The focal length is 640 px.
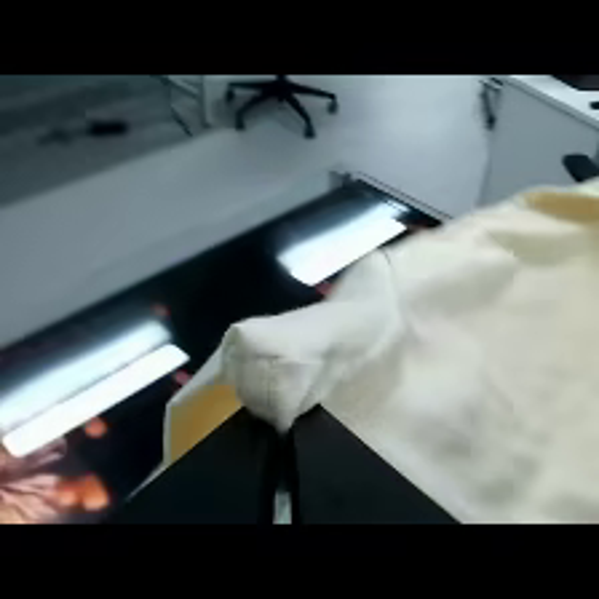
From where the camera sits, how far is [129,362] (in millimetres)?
947

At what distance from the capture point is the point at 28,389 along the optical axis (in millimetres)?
901

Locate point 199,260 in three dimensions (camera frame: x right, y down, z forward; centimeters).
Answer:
(-14.2, -8.7, 114.1)

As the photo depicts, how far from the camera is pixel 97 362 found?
94.5 centimetres

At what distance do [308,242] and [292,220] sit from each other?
0.08 meters

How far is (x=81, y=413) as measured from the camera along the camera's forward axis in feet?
2.86

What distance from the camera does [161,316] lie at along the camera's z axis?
3.363ft

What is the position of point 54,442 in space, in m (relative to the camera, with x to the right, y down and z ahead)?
(-0.291, 0.172, 0.834)

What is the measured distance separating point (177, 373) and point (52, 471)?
0.22 meters

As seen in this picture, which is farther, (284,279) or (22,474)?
(284,279)

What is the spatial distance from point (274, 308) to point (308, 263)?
13.9cm

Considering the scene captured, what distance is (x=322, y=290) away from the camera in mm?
1096

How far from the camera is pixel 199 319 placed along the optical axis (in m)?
1.02

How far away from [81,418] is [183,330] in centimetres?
21.5

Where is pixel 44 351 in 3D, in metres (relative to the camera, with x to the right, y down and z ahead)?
(-0.351, 0.062, 0.959)

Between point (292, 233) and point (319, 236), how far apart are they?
0.05 m

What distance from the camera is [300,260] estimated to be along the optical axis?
3.776 feet

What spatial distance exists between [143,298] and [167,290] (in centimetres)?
4.3

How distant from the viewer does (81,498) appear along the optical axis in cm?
77.2
